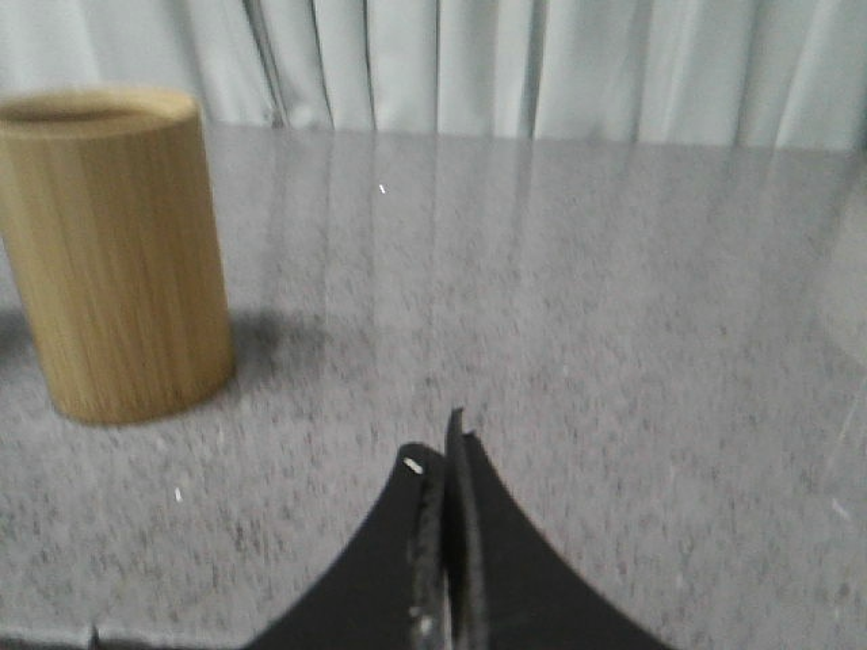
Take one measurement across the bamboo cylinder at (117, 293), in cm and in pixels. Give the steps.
Physical size ≈ 14.4 cm
Opposite edges: (89, 91), (135, 421)
Apparent size = √((135 - 89)² + (421 - 91)²) = 333 px
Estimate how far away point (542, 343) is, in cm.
35.4
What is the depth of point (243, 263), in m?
0.436
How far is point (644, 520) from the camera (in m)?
0.246
